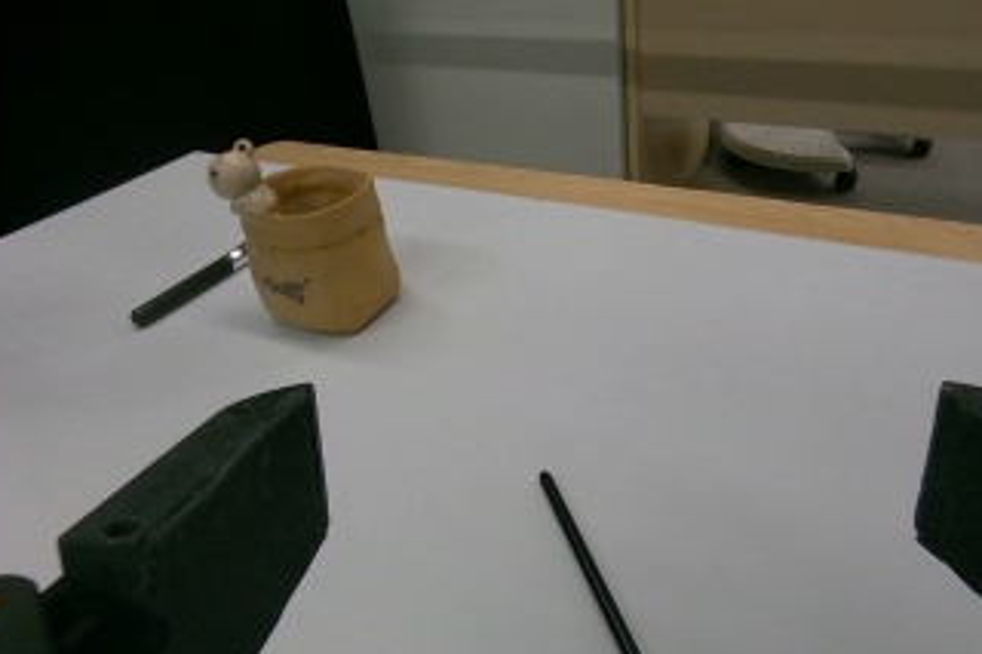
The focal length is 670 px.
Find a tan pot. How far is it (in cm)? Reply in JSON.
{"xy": [323, 268], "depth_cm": 36.0}
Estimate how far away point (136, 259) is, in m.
0.496
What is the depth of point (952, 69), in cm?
121.8
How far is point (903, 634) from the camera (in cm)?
21.9
